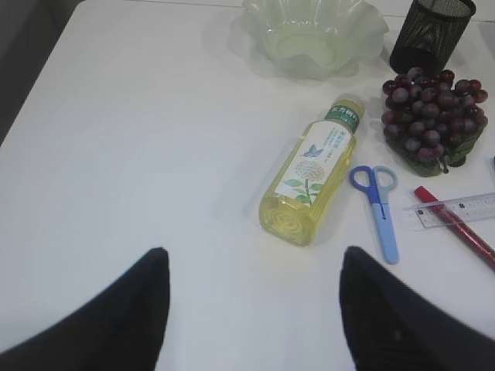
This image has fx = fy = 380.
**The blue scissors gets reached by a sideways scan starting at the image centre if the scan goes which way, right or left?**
right

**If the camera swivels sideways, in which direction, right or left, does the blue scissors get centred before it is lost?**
right

